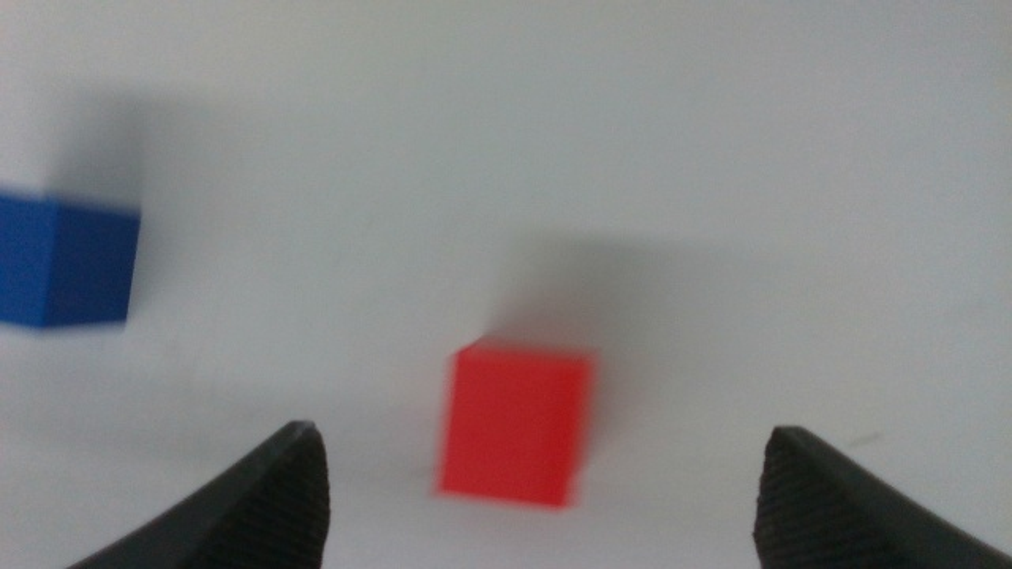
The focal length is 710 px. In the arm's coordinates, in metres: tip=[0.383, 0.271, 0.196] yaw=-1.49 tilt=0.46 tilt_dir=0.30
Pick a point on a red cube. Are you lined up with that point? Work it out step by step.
Red cube: at (522, 386)
Where the gripper would land: (563, 421)
Offset right in the picture: about -0.013 m
Offset up in the picture: about 0.011 m
Picture right, in the arm's axes = (cos(yaw), sin(yaw)) = (cos(-1.49), sin(-1.49)) = (0.081, -0.997)
Picture up, in the arm's axes = (-sin(yaw), cos(yaw)) = (0.997, 0.081)
Move = offset right * picture right + offset up * picture up = -0.013 * (0.081, -0.997) + 0.011 * (0.997, 0.081) = (0.010, 0.014) m
New position = tip + move = (0.383, 0.271) + (0.010, 0.014) = (0.393, 0.285) m
Distance to move = sqrt(0.010^2 + 0.014^2) = 0.017 m
Lined up (within 0.02 m)? 0.017 < 0.02, so yes
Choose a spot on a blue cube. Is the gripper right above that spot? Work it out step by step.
Blue cube: at (68, 239)
Where the gripper would land: (563, 421)
Offset right in the picture: about -0.193 m
Offset up in the picture: about 0.067 m
Picture right, in the arm's axes = (cos(yaw), sin(yaw)) = (cos(-1.49), sin(-1.49)) = (0.081, -0.997)
Picture up, in the arm's axes = (-sin(yaw), cos(yaw)) = (0.997, 0.081)
Move = offset right * picture right + offset up * picture up = -0.193 * (0.081, -0.997) + 0.067 * (0.997, 0.081) = (0.051, 0.198) m
New position = tip + move = (0.383, 0.271) + (0.051, 0.198) = (0.434, 0.469) m
Distance to move = sqrt(0.051^2 + 0.198^2) = 0.204 m
Lined up (within 0.02 m)? 0.204 >= 0.02, so no
